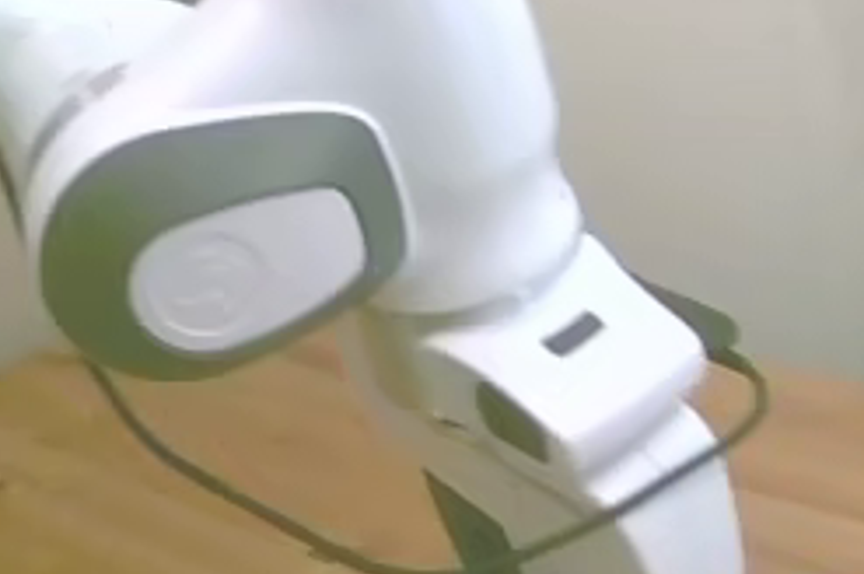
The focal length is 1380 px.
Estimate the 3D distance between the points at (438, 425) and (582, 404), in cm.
12.3
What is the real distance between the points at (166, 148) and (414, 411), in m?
0.206
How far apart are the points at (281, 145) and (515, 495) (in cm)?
18.9
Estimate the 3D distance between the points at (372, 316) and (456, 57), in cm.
10.7
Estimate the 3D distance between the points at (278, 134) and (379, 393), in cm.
21.1
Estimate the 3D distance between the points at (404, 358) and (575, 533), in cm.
8.9
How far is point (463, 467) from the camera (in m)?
0.541
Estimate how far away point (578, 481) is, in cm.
44.5
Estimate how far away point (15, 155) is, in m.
0.493
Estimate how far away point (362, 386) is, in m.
0.593
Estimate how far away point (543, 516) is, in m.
0.501
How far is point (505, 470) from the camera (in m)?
0.510
